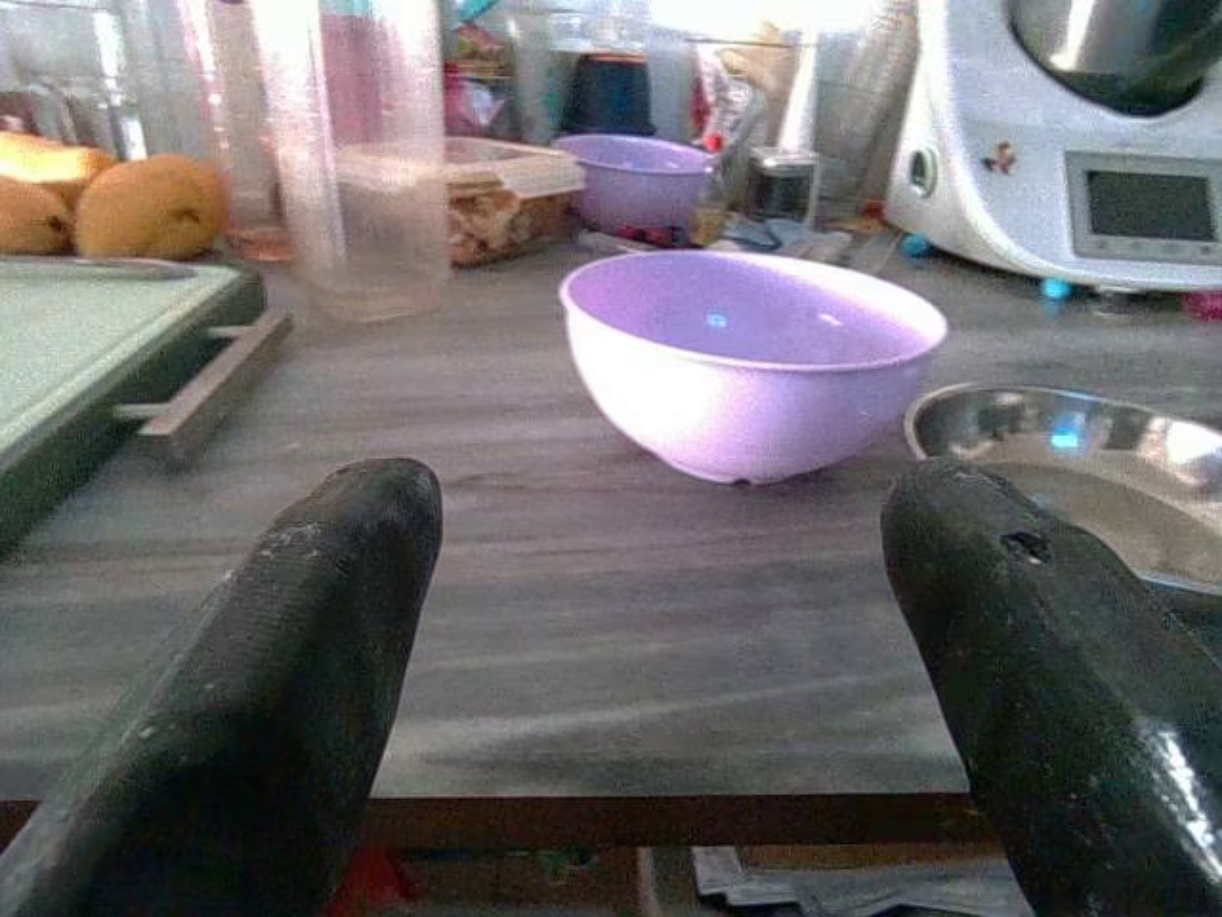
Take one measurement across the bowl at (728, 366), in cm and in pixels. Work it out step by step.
Physical size ≈ 10.9 cm
Opposite edges: (575, 359), (922, 377)
Size in pixels = sqrt((922 - 575)^2 + (377 - 359)^2) = 347 px
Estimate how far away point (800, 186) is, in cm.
65.1
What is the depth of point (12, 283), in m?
0.373
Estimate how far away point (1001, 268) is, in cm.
53.8
